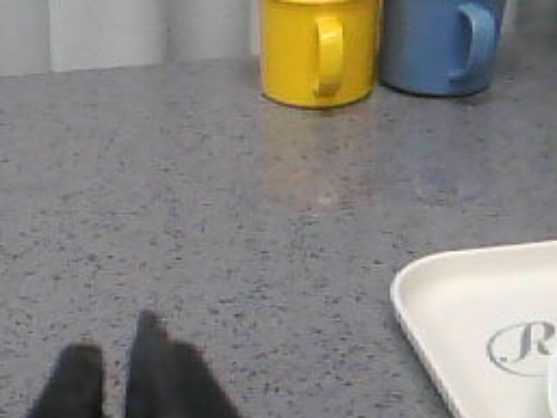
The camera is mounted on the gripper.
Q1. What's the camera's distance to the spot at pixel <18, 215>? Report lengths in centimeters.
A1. 51.6

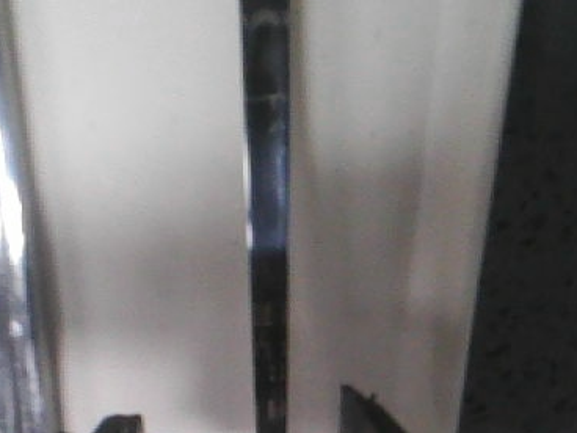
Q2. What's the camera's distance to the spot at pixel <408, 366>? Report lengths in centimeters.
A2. 14.3

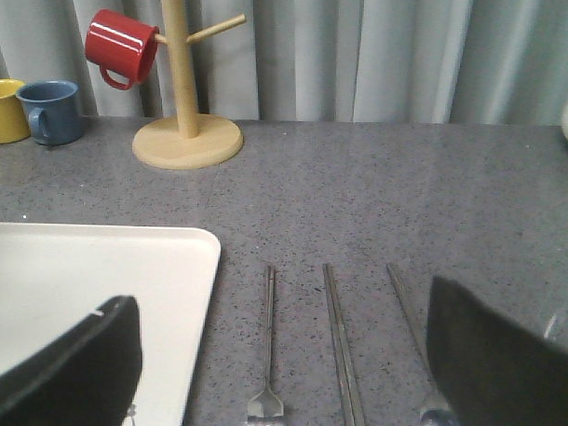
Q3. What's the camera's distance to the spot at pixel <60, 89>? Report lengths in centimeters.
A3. 63.3

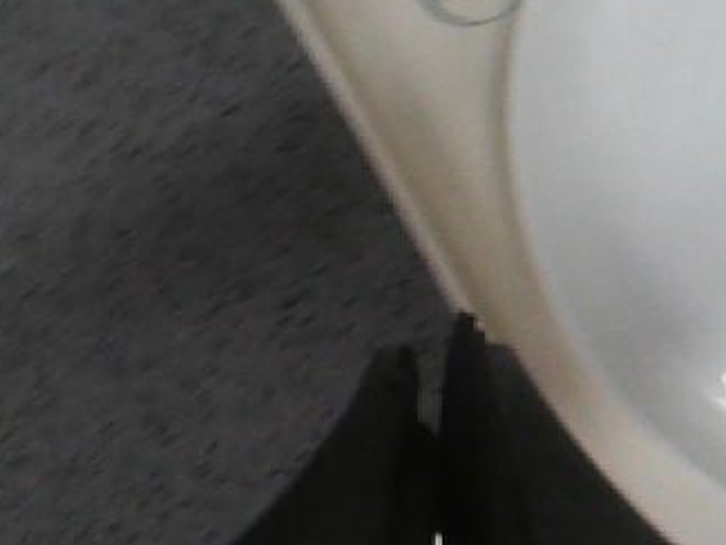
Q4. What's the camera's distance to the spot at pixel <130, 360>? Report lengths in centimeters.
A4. 25.8

